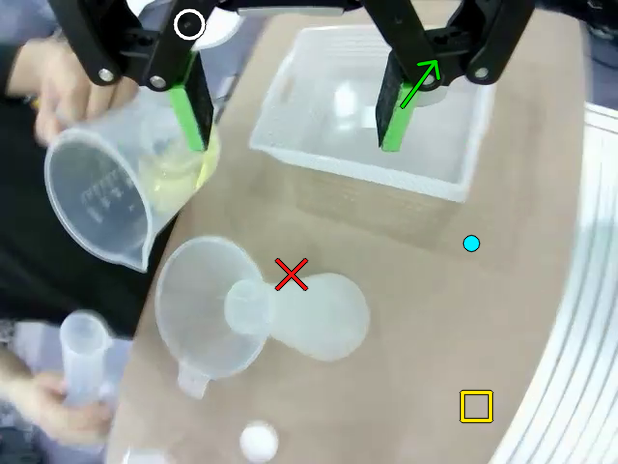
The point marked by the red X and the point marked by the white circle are 407 millimeters apart.
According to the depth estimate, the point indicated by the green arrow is 87 millimeters from the camera.
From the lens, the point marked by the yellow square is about 309 millimeters away.
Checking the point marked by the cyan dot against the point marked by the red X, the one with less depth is the point marked by the cyan dot.
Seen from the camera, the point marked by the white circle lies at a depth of 75 millimeters.
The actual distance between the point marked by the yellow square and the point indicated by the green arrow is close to 357 millimeters.
